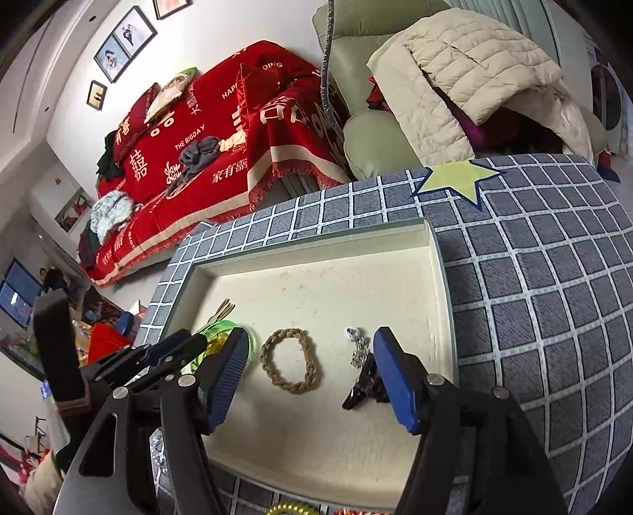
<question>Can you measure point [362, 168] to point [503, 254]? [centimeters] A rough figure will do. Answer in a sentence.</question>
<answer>I'd say 39 centimeters.</answer>
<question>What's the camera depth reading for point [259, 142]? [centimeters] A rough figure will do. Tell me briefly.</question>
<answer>75 centimeters or so.</answer>
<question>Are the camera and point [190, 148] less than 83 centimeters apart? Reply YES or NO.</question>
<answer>NO.</answer>
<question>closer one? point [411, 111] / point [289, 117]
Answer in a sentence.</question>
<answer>Point [411, 111] is nearer.</answer>
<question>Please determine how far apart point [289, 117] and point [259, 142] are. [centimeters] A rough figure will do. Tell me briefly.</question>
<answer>Roughly 14 centimeters in a straight line.</answer>
